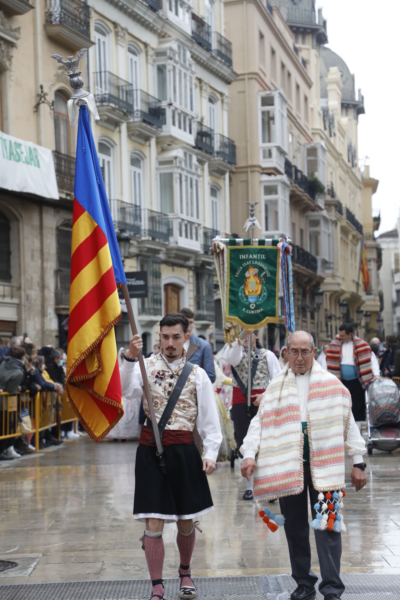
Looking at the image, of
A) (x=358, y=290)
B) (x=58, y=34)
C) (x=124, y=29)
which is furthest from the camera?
(x=358, y=290)

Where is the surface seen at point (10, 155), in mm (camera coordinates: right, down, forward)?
(-4123, -3149, 19688)

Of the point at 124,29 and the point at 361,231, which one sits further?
the point at 361,231

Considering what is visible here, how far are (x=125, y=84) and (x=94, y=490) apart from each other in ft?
58.3

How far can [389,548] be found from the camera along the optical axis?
23.9ft

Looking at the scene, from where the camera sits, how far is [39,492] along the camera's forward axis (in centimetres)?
1067

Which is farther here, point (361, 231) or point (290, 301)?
point (361, 231)

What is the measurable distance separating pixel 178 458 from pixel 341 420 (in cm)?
110

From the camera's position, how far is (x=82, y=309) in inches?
241

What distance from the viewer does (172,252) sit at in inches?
1128

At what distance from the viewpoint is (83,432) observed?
19188mm

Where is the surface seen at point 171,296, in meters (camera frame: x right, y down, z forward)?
(-0.96, -0.12, 29.89)

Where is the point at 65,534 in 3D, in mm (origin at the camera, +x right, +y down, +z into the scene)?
(-1207, 2105, 8109)

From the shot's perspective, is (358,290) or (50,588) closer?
(50,588)

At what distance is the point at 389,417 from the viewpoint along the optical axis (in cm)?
1358

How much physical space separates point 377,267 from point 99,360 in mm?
73866

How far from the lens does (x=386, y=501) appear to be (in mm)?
9562

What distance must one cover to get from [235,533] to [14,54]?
16.2m

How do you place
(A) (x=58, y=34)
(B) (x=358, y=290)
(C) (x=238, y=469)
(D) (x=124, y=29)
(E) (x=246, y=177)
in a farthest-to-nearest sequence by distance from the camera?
(B) (x=358, y=290) > (E) (x=246, y=177) > (D) (x=124, y=29) > (A) (x=58, y=34) > (C) (x=238, y=469)

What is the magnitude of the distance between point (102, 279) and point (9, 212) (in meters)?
15.5

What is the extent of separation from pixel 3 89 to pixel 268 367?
1334 cm

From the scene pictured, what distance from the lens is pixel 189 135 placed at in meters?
30.0

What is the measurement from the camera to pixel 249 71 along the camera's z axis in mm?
38281
